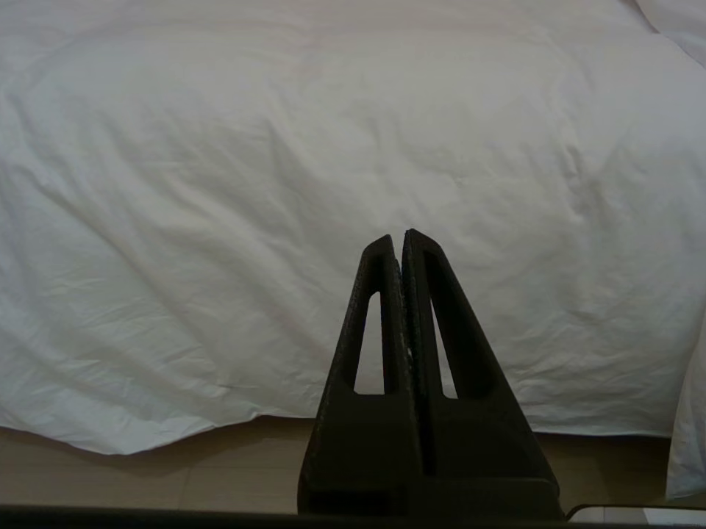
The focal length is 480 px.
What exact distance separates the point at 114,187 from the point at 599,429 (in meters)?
0.66

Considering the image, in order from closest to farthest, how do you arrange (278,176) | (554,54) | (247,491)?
(278,176) → (554,54) → (247,491)

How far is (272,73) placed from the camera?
0.53 meters

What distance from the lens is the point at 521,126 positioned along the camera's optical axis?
1.620 ft

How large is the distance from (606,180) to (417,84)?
218 millimetres

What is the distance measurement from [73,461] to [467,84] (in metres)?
0.84

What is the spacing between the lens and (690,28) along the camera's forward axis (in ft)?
1.90

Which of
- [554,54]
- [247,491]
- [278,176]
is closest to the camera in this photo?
[278,176]

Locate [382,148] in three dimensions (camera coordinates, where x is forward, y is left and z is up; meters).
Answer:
(0.497, -0.031, 0.119)

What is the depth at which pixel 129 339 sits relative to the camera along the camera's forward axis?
55.6 centimetres

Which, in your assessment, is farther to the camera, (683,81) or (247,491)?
(247,491)

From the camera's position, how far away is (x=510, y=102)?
502 mm

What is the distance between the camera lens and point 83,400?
581 mm

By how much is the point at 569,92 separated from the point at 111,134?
1.571 ft

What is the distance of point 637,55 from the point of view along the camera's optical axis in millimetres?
551

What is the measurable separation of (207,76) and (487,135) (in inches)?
11.80

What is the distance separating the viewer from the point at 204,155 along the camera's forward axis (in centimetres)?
49.8

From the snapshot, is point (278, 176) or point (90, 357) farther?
point (90, 357)

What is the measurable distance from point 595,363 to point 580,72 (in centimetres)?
33.2

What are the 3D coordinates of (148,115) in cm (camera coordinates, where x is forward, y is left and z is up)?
(49.9, 21.0, 15.3)

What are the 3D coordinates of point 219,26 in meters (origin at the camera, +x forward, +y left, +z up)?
(0.608, 0.167, 0.298)

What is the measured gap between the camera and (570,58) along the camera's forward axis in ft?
1.79

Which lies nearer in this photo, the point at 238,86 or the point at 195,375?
the point at 238,86
